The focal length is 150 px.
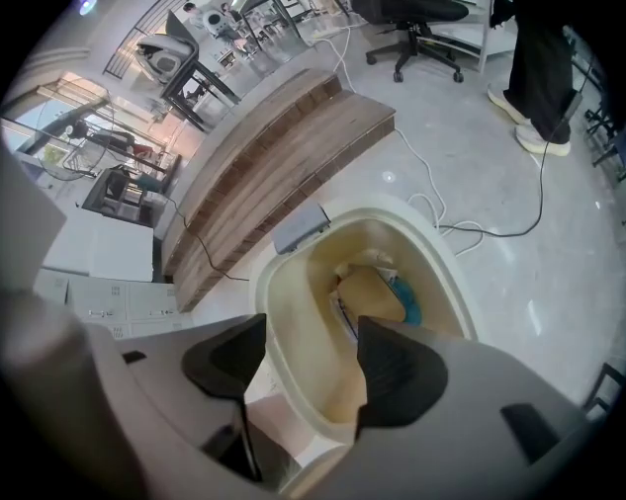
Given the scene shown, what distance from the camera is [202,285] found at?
2.534ft

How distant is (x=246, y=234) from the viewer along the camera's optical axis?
63.7 cm

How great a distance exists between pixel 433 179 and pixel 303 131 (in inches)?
22.95

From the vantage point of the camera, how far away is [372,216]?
5.20 inches

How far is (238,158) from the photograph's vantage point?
62.3 centimetres

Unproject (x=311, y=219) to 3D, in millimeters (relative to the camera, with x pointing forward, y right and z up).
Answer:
(143, -2, 29)

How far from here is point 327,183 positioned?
1.978 feet

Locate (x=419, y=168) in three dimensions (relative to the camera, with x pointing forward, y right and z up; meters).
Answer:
(0.447, 0.403, 0.305)

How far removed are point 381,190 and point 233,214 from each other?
2.245 feet

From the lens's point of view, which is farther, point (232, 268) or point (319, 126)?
point (232, 268)

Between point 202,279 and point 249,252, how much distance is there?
36.6 cm

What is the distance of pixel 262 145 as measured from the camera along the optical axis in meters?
0.627

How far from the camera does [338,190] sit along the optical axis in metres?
0.580

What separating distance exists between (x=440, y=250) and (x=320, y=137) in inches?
25.07

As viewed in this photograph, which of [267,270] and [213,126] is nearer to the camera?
[267,270]

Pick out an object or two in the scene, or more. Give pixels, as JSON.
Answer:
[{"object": "trash bin", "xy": [300, 323]}, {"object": "container", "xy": [371, 293]}]

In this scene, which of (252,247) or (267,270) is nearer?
(267,270)

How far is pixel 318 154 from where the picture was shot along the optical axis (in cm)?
52.1
